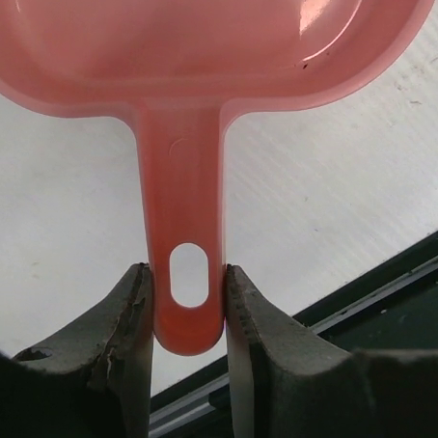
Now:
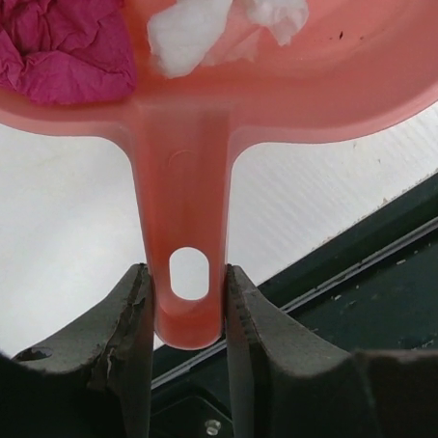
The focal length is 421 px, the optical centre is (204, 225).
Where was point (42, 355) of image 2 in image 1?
on the gripper
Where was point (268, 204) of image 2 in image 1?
[385, 189]
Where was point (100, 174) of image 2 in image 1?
hidden
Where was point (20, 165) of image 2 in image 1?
[89, 163]
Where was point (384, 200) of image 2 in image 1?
out of view
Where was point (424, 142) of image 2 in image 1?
out of view
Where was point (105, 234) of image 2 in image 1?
hidden
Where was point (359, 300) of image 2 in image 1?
out of view
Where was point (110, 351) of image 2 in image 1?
on the gripper
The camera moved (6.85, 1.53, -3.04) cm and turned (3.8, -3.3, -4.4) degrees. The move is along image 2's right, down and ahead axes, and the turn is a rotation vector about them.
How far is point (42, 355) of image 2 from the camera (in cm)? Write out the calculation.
In image 1: it moves with the camera, so can't triangulate
Depth ~ 7.0 cm
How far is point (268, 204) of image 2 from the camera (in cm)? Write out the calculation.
In image 1: (385, 189)
Lens distortion: small
With the camera's turn undone = (385, 189) rotated by (-3.8, 3.3, 4.4) degrees = (415, 232)
Disparity in x = 415 - 268 = 147 px
Pixels from centre = 415 - 204 = 211 px
Depth = (focal length * move right - pixels from centre * move ahead) / disparity = (421 * 6.85 - 211 * (-3.04)) / 147 = (2883.85 - (-641.44)) / 147 = 3525.29 / 147 = 24.0 cm
